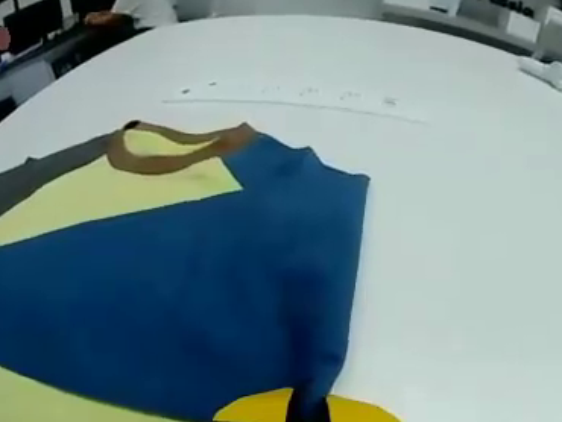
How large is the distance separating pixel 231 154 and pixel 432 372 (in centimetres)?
19.7

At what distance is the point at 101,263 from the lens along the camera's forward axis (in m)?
0.162

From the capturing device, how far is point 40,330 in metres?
0.131

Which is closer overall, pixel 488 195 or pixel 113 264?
pixel 113 264

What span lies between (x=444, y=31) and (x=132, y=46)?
6.651ft

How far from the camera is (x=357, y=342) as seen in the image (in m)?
0.134

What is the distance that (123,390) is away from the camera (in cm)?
11.4

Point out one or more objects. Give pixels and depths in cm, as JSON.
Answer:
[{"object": "blue sleeve", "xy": [164, 292], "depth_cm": 14.7}, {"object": "thin strip", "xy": [319, 105], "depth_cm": 31.0}]

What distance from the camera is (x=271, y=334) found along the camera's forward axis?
13.0 centimetres

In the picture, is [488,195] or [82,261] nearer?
[82,261]

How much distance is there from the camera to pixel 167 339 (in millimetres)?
130

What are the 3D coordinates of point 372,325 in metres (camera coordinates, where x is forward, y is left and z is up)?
(0.140, -0.043, -0.054)

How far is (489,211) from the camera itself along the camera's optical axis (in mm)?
192

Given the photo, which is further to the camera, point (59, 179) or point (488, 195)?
point (59, 179)

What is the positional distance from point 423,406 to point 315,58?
0.452 metres

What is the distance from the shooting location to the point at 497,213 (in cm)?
19.1

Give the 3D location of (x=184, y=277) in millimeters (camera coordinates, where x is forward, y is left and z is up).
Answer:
(153, 49, -32)

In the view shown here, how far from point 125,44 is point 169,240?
81.7 centimetres
